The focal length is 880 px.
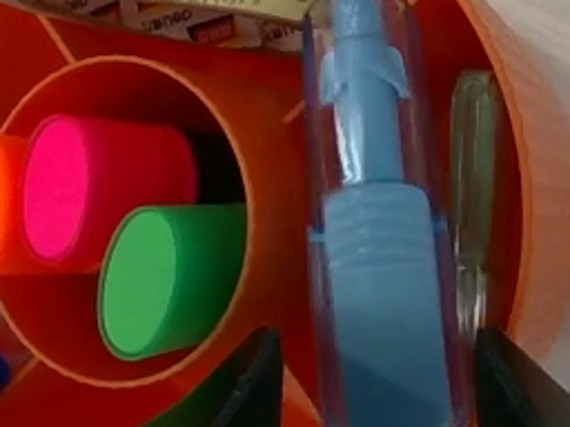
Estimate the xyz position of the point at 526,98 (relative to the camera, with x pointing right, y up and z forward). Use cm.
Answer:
(4.7, 2.2, 16.6)

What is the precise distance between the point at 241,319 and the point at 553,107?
9.5 centimetres

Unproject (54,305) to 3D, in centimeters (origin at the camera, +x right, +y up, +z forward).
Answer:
(-4.5, -1.8, 18.0)

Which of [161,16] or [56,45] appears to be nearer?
[161,16]

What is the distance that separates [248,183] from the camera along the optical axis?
0.499 ft

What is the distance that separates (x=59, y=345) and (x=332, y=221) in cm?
6.5

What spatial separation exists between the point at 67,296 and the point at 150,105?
4.2cm

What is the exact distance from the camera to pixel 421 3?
0.16m

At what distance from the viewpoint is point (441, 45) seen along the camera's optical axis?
18.0 centimetres

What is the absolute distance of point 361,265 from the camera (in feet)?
0.46

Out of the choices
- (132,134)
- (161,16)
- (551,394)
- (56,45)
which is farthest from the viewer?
(56,45)

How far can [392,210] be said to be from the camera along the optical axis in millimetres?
140

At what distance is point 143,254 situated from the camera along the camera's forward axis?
0.14 metres

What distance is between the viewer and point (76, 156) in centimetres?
15.1

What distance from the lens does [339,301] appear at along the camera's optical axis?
140 millimetres

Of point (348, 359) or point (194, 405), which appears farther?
point (348, 359)

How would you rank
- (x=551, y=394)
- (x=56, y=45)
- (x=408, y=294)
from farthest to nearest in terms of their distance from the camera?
1. (x=56, y=45)
2. (x=408, y=294)
3. (x=551, y=394)

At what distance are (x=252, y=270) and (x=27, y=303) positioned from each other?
5.2cm

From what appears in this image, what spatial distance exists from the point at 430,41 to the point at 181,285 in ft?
0.24

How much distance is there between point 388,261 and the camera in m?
0.14

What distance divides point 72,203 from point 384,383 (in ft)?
0.20

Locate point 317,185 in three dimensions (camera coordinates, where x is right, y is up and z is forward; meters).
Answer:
(0.006, 0.005, 0.148)

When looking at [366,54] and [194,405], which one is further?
[366,54]
